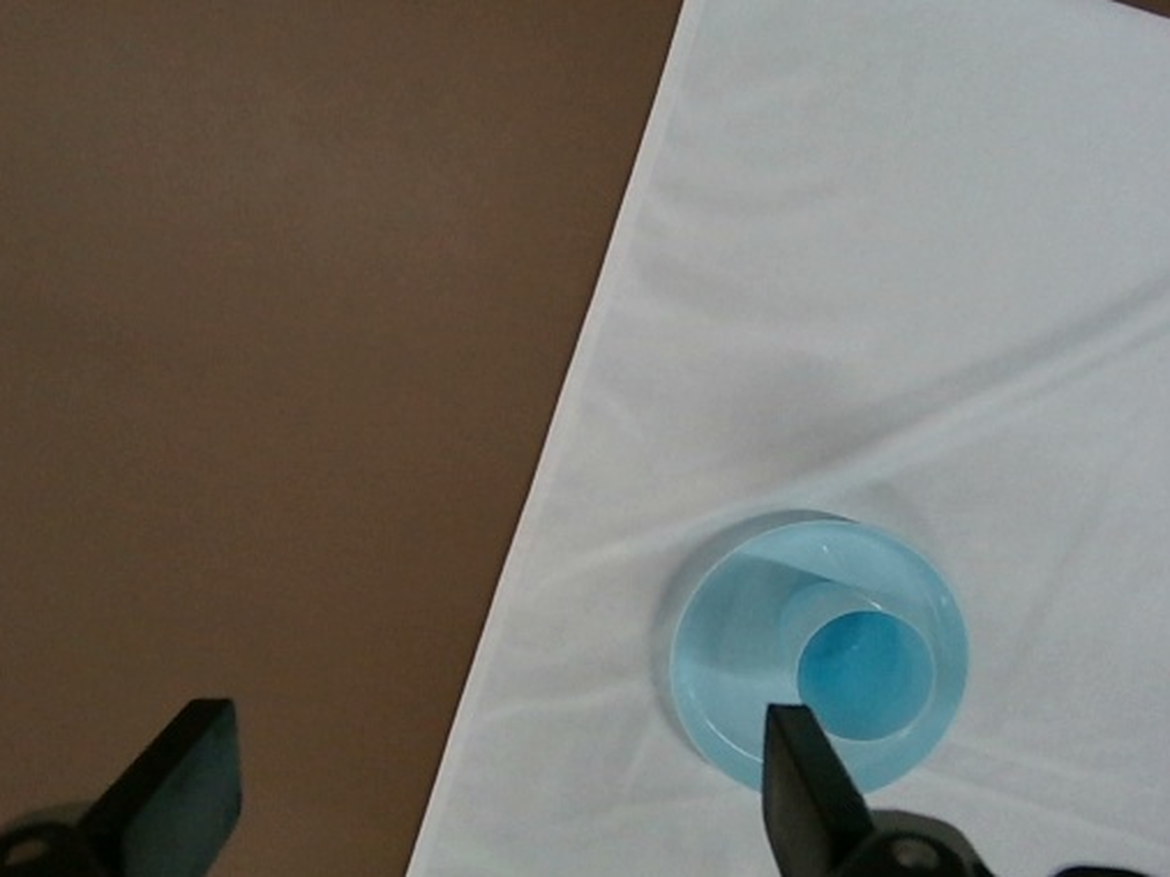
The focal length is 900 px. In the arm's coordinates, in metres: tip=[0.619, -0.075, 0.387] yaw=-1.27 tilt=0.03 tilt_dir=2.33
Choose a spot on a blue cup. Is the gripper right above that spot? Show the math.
Blue cup: at (875, 647)
Spot straight below the gripper: (558, 451)
Offset right in the picture ≈ 0.185 m
Offset up in the picture ≈ -0.113 m
Picture right, in the arm's axes = (cos(yaw), sin(yaw)) = (cos(-1.27), sin(-1.27)) = (0.296, -0.955)
Picture up, in the arm's axes = (-sin(yaw), cos(yaw)) = (0.955, 0.296)
Move = offset right × picture right + offset up × picture up = 0.185 × (0.296, -0.955) + (-0.113) × (0.955, 0.296) = (-0.053, -0.210) m
Goal = tip + move = (0.619, -0.075) + (-0.053, -0.210) = (0.566, -0.285) m
Distance to move = √((-0.053)² + (-0.210)²) = 0.217 m
Lined up (within 0.02 m)? 0.217 ≥ 0.02, so no
